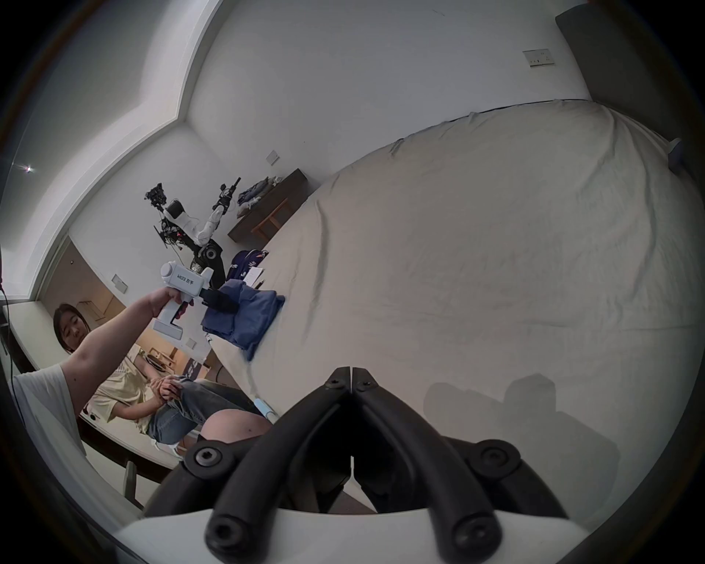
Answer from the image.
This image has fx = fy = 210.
Prompt: What's the camera's distance to the spot at pixel (454, 211)?
Response: 35.7cm

Prompt: Camera distance of the spot at pixel (423, 303)?
Response: 27.2cm

Prompt: Which has the larger depth value, the spot at pixel (289, 212) or the spot at pixel (303, 293)?
Response: The spot at pixel (289, 212)

Prompt: Tell me the distance from the camera to the spot at pixel (324, 295).
Response: 42.9cm

Prompt: Going by depth from the camera, is the spot at pixel (429, 369) the nearer one relative to the spot at pixel (426, 277)?
Response: Yes

Prompt: I need the actual distance from the spot at pixel (289, 212) to the spot at pixel (426, 277), not the on-screen one.
Response: 178.5cm

